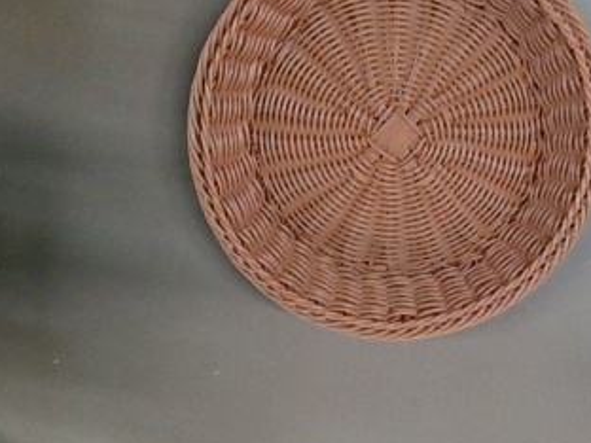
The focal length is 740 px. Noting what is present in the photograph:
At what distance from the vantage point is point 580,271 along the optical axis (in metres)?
0.57

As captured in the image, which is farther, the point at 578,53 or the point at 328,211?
the point at 328,211

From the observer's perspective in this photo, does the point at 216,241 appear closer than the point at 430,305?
No

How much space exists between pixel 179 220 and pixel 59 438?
8.90 inches

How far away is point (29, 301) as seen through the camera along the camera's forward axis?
62.5 centimetres

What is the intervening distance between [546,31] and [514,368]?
272mm

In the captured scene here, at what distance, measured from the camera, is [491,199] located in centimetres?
55.2

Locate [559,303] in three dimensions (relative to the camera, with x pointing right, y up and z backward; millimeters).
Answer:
(215, -67, -579)

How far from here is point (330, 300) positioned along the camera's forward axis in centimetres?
55.6

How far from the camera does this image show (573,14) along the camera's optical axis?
0.48 m

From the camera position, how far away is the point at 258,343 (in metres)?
0.61

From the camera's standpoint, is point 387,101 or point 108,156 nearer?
point 387,101

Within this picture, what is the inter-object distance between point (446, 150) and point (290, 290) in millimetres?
156

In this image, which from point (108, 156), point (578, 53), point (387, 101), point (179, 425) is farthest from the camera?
point (179, 425)

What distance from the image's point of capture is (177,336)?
0.62 meters

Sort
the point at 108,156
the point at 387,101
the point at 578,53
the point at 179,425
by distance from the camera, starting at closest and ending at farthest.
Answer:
the point at 578,53, the point at 387,101, the point at 108,156, the point at 179,425

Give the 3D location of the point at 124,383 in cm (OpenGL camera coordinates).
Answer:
(-14.4, -13.8, -63.3)

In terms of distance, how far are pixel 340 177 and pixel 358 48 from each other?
3.78 inches

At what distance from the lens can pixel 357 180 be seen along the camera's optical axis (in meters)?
0.56

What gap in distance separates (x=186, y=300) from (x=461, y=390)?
24.1 centimetres

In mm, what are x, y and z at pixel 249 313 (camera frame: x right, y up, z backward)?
(-37, -76, -608)

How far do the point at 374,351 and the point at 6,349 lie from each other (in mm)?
309

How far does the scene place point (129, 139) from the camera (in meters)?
0.59
